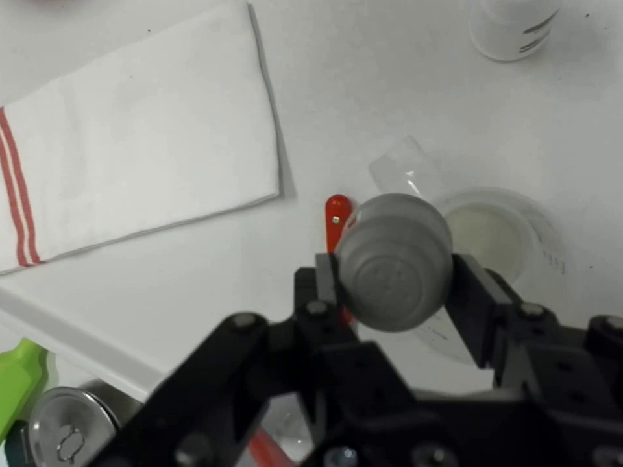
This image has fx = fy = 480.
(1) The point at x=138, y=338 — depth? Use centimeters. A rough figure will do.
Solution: 40 centimeters.
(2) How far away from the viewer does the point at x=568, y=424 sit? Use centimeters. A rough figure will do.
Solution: 8 centimeters.
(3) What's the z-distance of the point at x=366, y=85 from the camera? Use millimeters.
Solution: 316 millimeters.
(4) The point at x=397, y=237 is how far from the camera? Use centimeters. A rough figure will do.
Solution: 15 centimeters.
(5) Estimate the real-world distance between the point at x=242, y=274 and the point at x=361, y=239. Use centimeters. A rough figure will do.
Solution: 22 centimeters.
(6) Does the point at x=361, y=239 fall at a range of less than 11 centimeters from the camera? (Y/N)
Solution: N.
